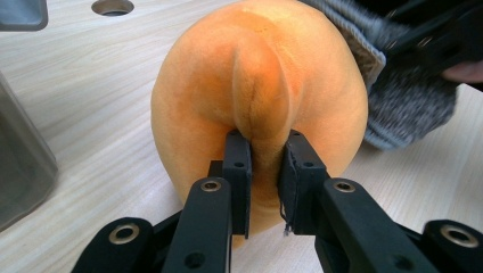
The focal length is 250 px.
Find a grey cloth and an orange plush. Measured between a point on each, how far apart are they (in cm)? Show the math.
Grey cloth: at (411, 94), depth ≈ 17.0 cm
Orange plush: at (260, 76), depth ≈ 8.2 cm
Offset across the image ≈ 11.2 cm
Depth offset = 17.0 - 8.2 = 8.8 cm
Straight-line distance = sqrt(offset across the image^2 + depth offset^2) = sqrt(11.2^2 + 8.8^2) = 14.2 cm
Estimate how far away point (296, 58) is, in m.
0.090
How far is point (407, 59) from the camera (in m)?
0.150
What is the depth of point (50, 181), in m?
0.156
